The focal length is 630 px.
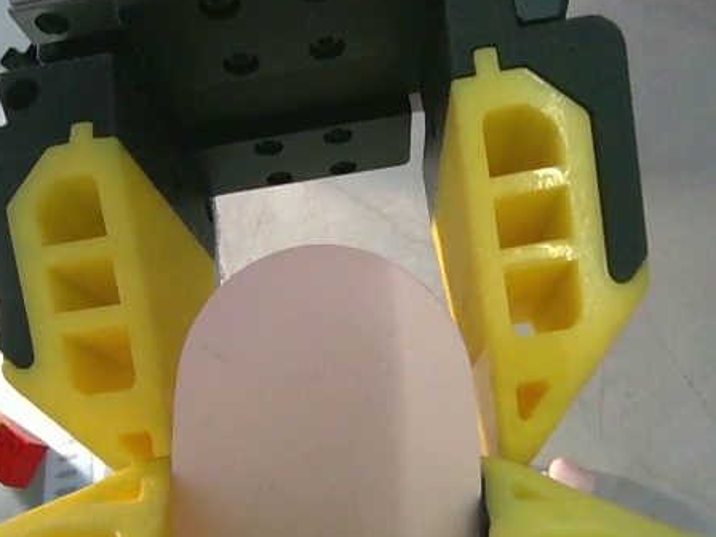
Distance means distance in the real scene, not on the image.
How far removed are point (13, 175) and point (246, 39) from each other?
1.83 inches

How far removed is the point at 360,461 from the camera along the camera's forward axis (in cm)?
7.9

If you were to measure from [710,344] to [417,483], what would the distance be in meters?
0.299

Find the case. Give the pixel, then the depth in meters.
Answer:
[323,438], 0.080 meters

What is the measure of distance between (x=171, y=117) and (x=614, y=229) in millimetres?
89

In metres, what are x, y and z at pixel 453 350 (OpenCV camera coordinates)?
(0.012, 0.011, 0.082)

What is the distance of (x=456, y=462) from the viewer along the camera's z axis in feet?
0.262

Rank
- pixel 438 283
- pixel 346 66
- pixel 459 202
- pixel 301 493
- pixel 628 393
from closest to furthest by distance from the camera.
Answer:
pixel 301 493 < pixel 459 202 < pixel 346 66 < pixel 628 393 < pixel 438 283

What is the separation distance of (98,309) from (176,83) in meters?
0.049

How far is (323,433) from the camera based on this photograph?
8.0 cm

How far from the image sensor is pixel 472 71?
9.6 cm

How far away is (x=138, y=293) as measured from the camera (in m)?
0.096

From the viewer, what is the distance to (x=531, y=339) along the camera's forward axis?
0.095 m

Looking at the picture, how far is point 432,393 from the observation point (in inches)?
3.18

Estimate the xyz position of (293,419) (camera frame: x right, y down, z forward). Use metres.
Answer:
(-0.008, 0.019, 0.081)

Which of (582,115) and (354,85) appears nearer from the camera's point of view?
(582,115)

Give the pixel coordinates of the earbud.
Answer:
[572,477]

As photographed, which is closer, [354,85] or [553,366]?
[553,366]

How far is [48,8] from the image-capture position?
106mm
